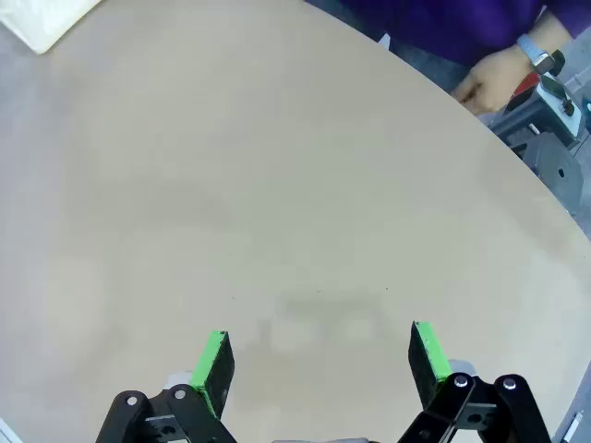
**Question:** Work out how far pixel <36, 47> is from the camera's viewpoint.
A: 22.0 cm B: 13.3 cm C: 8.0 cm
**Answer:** A

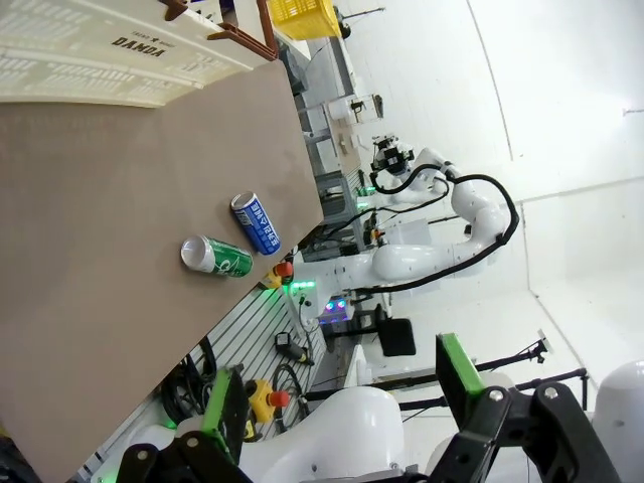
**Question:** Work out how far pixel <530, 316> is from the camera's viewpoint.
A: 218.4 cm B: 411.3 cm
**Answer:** B

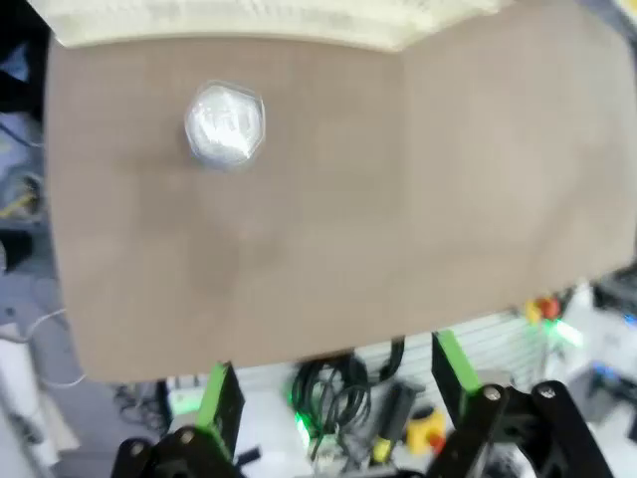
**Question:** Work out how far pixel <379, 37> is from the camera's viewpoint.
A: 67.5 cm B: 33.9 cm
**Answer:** B

